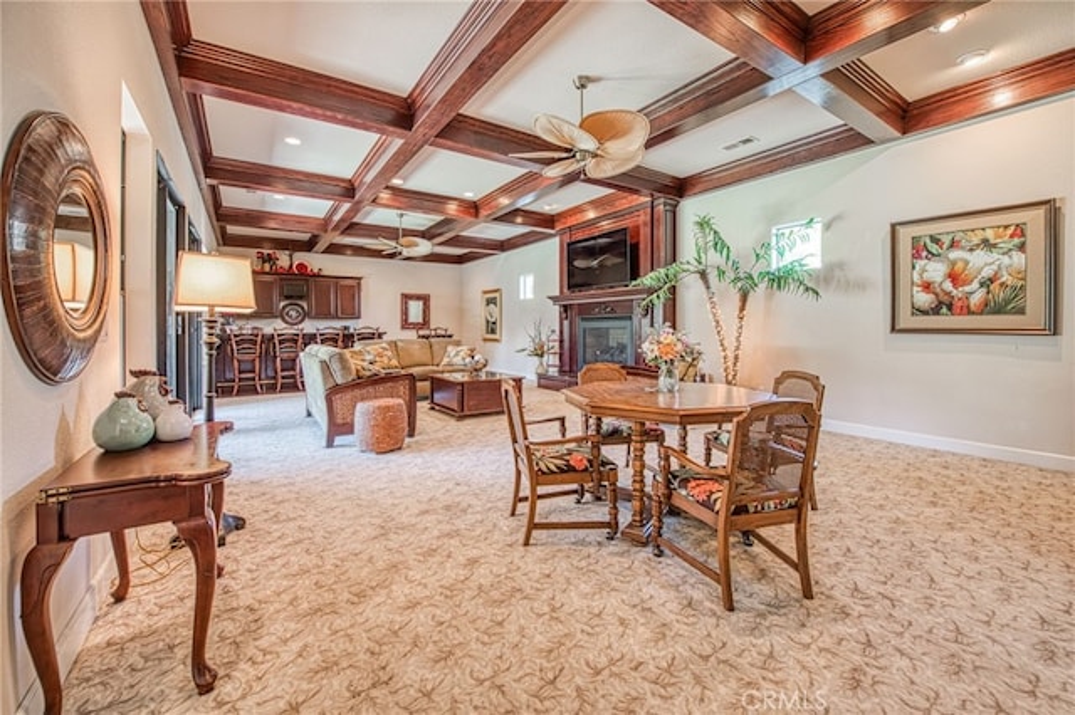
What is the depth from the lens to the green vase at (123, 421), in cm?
173.7
